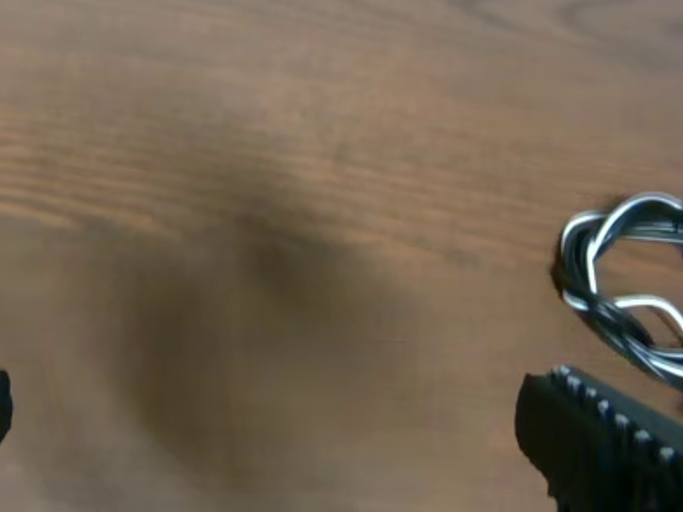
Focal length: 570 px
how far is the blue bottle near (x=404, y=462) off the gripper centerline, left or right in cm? Not visible.
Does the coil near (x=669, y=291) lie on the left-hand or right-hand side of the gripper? right
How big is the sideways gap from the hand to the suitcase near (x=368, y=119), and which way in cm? No suitcase in this image.
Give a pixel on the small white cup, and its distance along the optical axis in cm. Not in view.
